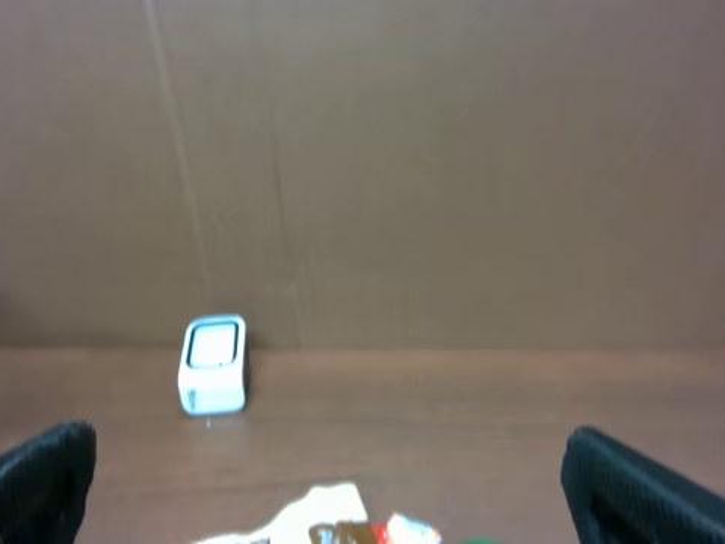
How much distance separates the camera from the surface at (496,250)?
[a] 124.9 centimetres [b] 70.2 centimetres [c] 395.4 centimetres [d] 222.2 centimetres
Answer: b
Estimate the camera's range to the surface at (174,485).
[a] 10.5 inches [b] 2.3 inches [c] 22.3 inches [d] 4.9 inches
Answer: c
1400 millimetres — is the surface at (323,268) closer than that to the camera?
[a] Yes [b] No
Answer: a
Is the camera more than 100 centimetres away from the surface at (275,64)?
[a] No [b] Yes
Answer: a
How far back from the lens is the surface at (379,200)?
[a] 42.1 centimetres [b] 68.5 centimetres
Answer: b
